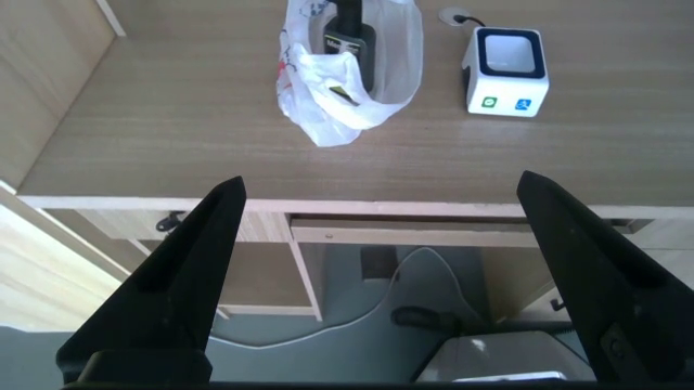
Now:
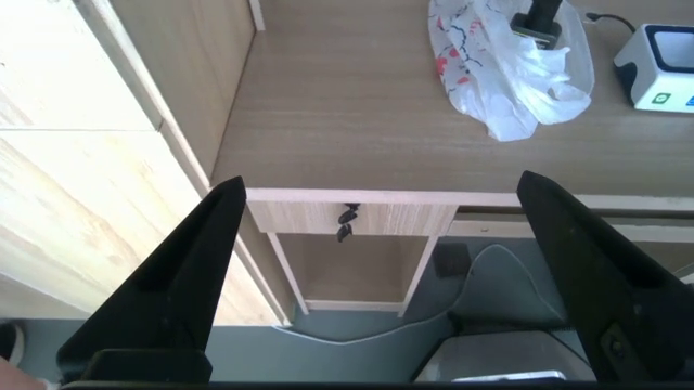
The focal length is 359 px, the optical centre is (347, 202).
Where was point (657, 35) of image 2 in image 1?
[488, 38]
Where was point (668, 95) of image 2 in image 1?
[495, 99]
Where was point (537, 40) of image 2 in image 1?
[349, 44]
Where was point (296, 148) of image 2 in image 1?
[115, 156]
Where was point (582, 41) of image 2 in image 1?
[419, 44]
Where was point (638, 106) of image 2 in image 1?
[470, 110]
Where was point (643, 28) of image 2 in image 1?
[476, 32]
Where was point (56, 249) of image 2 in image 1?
out of view
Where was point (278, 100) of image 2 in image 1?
[114, 107]
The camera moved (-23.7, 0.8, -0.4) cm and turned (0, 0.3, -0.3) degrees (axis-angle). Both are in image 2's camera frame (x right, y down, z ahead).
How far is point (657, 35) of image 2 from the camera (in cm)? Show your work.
In image 1: (488, 38)
Lens distortion: small
Without the rotation = (488, 38) rotated by (0, -0.3, 0.3) degrees = (487, 39)
Disparity in x = 487 - 657 = -170 px
Pixels from centre = 487 - 347 = 140 px
Depth = (focal length · move right - pixels from centre · move ahead) / disparity = (359 · (-23.7) - 140 · (-0.4)) / (-170) = (-8508.3 - (-56)) / (-170) = -8452.3 / (-170) = 49.7 cm
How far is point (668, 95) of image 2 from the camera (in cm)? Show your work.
In image 1: (495, 99)
Lens distortion: small
Without the rotation = (495, 99) rotated by (0, -0.3, 0.3) degrees = (493, 100)
Disparity in x = 493 - 668 = -175 px
Pixels from centre = 493 - 347 = 146 px
Depth = (focal length · move right - pixels from centre · move ahead) / disparity = (359 · (-23.7) - 146 · (-0.4)) / (-175) = (-8508.3 - (-58.4)) / (-175) = -8449.9 / (-175) = 48.3 cm
